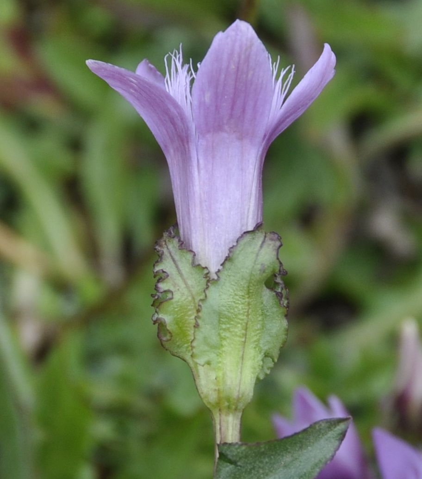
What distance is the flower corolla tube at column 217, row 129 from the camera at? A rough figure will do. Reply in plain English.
Roughly 84 mm from the viewpoint.

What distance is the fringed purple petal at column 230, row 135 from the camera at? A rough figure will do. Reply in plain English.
Roughly 85 mm from the viewpoint.

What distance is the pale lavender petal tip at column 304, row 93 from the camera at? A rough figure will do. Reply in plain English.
Roughly 81 mm from the viewpoint.

